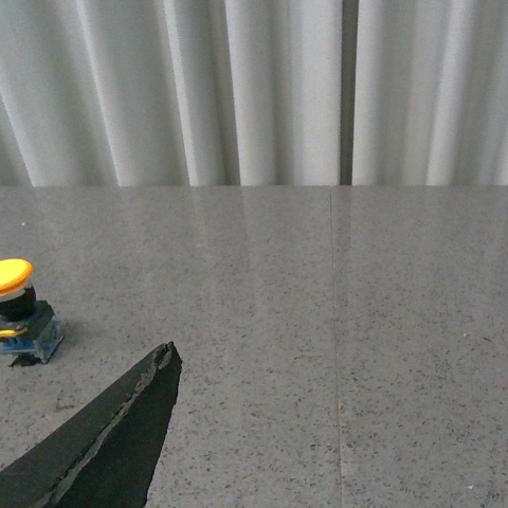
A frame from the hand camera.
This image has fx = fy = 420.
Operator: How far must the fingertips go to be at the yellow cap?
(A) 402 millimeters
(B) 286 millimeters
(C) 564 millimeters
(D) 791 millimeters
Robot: B
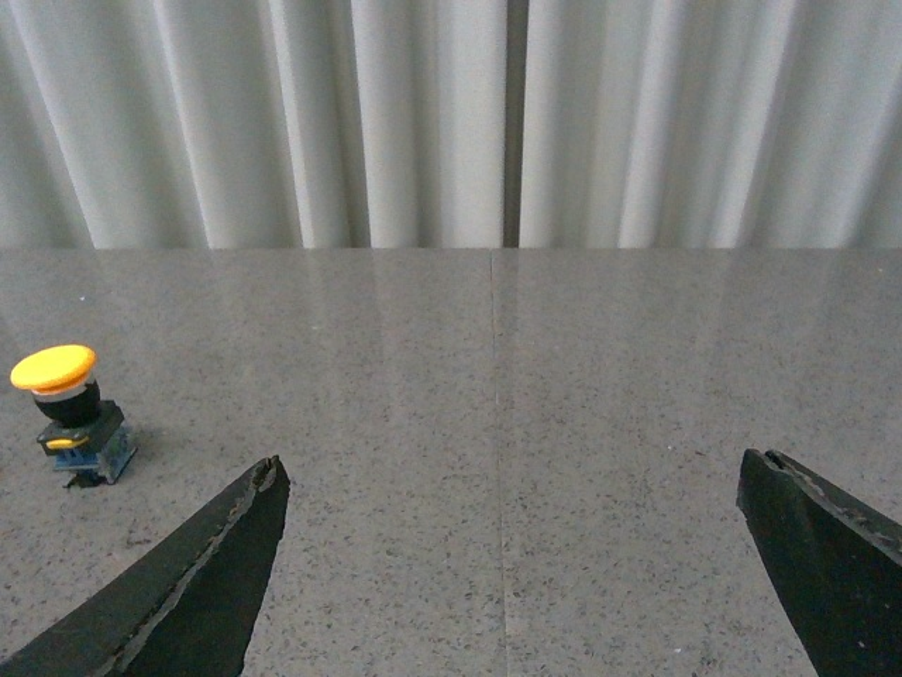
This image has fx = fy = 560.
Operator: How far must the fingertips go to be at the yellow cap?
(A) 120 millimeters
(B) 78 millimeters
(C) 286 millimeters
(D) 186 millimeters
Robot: C
